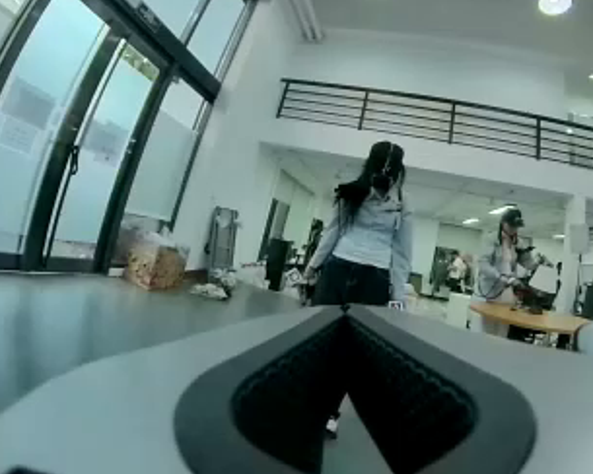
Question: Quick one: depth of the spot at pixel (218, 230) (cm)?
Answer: 430.9 cm

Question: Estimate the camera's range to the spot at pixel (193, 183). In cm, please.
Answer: 387.8 cm

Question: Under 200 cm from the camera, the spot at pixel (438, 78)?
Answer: No

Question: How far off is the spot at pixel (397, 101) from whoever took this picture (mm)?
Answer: 4417 mm

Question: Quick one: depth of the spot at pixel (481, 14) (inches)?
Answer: 147.4 in

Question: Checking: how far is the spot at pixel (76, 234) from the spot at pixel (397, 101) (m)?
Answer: 4.821 m

